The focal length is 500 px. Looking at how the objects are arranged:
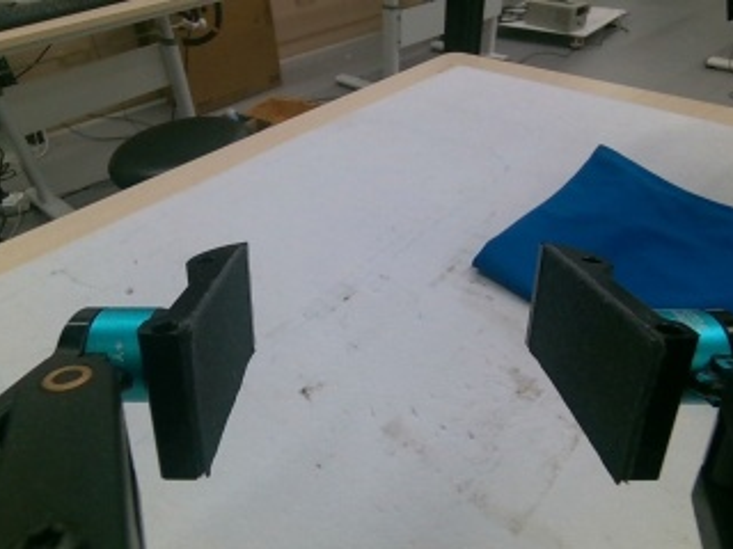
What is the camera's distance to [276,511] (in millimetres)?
219

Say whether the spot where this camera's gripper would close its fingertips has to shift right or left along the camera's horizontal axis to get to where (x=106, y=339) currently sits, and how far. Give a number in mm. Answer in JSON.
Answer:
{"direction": "left", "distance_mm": 49}

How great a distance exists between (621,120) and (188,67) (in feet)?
6.649

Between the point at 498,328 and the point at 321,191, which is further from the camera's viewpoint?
the point at 321,191

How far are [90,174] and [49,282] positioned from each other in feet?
5.779

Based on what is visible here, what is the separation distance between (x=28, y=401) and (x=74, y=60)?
2.254m

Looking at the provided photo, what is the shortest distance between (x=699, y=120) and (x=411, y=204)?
1.085 ft

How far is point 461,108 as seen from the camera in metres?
0.550

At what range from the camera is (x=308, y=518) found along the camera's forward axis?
21.7 cm

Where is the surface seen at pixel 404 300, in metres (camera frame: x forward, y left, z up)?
(0.319, -0.024, -0.017)

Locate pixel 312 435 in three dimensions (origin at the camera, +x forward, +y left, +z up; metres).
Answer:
(0.248, 0.027, -0.081)

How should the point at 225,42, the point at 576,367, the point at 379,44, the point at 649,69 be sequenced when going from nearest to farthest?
the point at 576,367 → the point at 225,42 → the point at 649,69 → the point at 379,44

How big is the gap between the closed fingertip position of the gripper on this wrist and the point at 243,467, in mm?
166

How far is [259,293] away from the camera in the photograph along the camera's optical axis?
32.9cm

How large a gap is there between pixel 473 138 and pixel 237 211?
24.3cm

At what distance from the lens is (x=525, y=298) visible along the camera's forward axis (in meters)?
0.316

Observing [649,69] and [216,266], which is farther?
[649,69]

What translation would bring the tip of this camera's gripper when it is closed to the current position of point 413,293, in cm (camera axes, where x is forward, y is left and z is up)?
(21.2, -2.4, -1.1)

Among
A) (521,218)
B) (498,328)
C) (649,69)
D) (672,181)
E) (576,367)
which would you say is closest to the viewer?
(576,367)

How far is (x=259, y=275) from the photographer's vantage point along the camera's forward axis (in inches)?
13.55

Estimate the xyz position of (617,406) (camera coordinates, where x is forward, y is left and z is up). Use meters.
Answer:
(0.080, -0.040, -0.021)

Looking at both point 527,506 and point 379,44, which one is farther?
point 379,44

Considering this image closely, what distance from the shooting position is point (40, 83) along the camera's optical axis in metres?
1.480

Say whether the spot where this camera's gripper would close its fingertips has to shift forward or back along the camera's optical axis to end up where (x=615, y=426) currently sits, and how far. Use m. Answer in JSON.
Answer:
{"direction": "back", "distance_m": 0.031}

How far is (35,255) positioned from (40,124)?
1.463 meters

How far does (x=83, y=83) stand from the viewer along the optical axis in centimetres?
157.5

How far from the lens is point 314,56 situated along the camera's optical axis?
9.219ft
